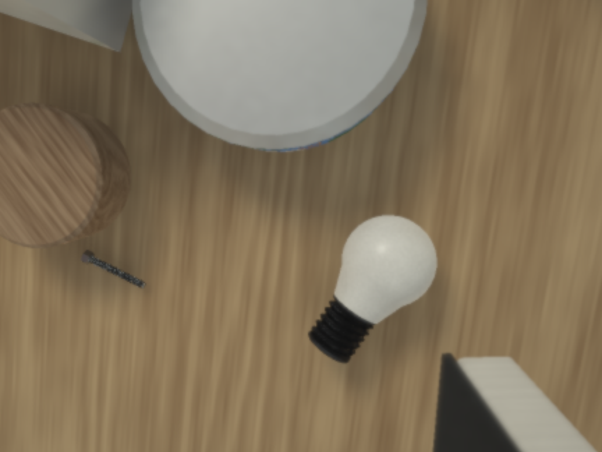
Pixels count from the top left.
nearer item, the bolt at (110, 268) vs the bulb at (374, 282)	the bulb
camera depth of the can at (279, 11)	14 centimetres
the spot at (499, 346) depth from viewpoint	19 centimetres
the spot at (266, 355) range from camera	19 centimetres
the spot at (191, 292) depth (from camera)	19 centimetres
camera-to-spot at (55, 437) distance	20 centimetres
